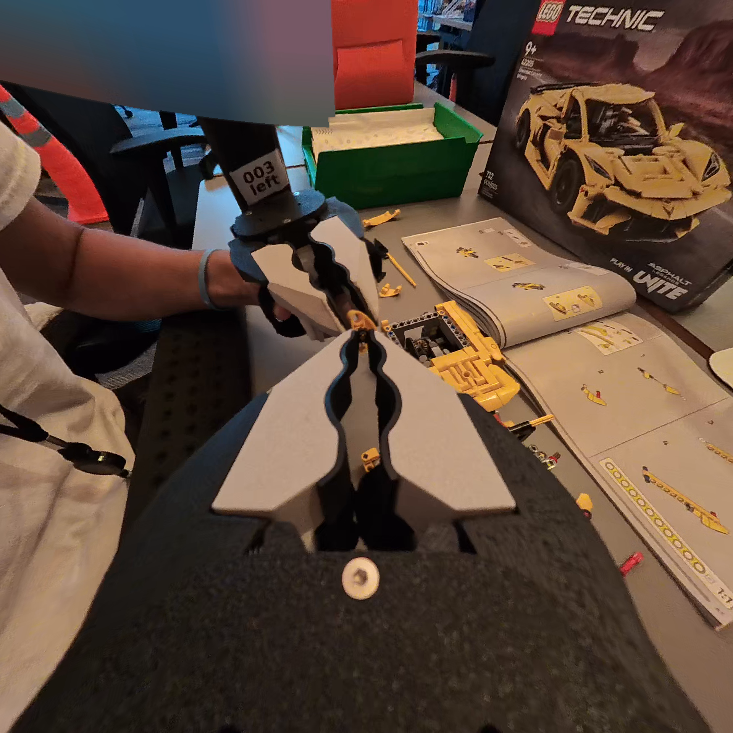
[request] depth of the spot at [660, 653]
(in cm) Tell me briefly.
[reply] Relative to the camera, the spot at [660, 653] sits at a depth of 20.0 cm.
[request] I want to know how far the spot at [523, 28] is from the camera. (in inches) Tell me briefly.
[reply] The spot at [523, 28] appears at a camera distance of 36.3 in.
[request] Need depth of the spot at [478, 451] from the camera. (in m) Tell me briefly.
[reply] The distance from the camera to the spot at [478, 451] is 0.076 m.
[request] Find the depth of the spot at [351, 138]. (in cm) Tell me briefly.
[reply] The spot at [351, 138] is at a depth of 62.4 cm.
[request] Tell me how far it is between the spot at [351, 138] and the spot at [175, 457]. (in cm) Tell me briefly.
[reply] As the crow flies, the spot at [351, 138] to the spot at [175, 457] is 66.2 cm.
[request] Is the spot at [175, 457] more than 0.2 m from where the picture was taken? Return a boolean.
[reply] true
